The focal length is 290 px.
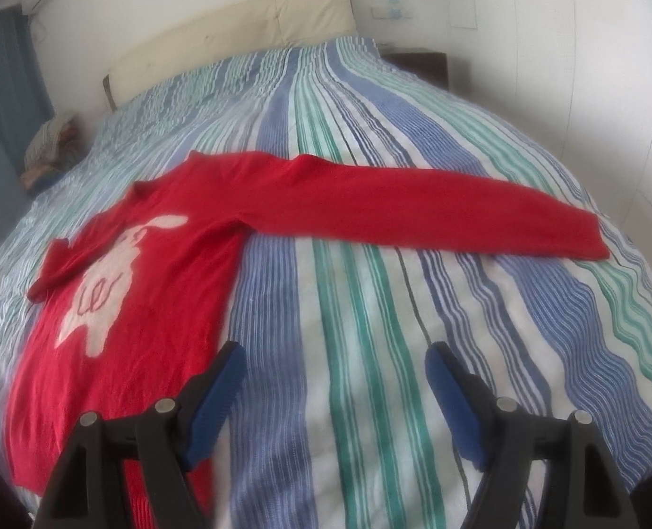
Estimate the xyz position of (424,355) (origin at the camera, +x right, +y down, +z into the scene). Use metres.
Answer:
(0.057, 0.053, 0.157)

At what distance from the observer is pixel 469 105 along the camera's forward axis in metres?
0.385

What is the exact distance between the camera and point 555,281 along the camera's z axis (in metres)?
0.161

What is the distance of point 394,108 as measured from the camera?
1.367ft

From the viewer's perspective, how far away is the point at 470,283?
0.182 metres

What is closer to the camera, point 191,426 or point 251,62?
point 191,426

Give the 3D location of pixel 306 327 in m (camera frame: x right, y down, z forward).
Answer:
(-0.013, 0.041, 0.187)

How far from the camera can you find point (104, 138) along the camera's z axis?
122.9 cm

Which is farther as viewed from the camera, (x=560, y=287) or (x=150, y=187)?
(x=150, y=187)

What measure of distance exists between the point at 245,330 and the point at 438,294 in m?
0.134

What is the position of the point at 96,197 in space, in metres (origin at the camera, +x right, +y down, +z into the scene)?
(-0.569, -0.169, 0.541)

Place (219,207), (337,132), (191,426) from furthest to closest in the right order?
(337,132), (219,207), (191,426)

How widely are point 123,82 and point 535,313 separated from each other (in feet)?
7.236

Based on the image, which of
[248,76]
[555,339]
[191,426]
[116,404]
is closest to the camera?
[191,426]

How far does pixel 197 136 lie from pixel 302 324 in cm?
57.2

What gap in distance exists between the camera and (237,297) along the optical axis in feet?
0.704

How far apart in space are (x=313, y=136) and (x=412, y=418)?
0.387 meters

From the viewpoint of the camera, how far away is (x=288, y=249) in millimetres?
240

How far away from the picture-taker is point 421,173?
0.883 ft

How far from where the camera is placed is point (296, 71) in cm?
104.4

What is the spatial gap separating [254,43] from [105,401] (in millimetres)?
1703

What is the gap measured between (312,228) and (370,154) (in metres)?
0.140

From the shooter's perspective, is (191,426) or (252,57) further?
(252,57)
